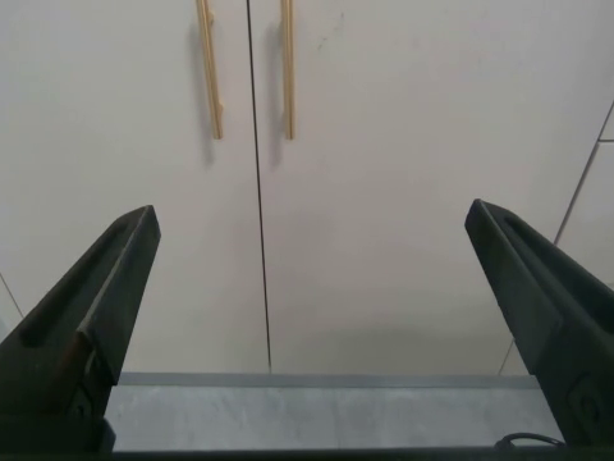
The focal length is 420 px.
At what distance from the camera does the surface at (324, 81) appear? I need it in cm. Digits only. 45.6
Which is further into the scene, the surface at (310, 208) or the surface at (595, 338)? surface at (310, 208)
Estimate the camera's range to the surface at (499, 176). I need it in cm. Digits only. 52.6
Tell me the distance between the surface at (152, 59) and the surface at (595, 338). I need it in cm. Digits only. 46.2
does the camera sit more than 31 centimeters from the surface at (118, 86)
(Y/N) Y
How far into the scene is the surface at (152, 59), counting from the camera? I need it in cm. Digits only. 43.3
